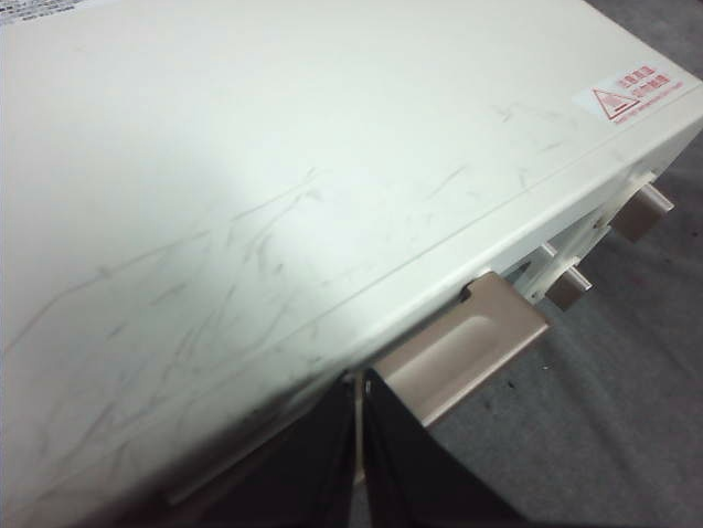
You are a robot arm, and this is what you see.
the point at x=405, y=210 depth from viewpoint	16.2cm
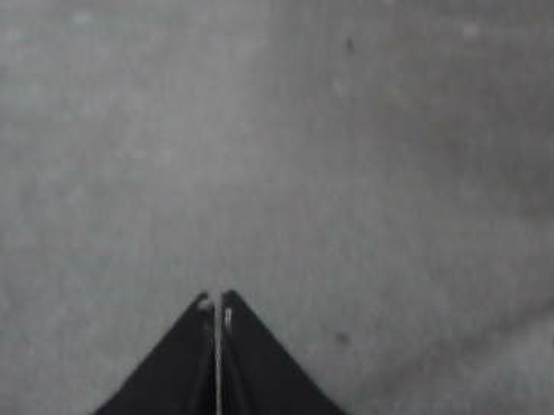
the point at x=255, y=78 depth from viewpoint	42.4cm
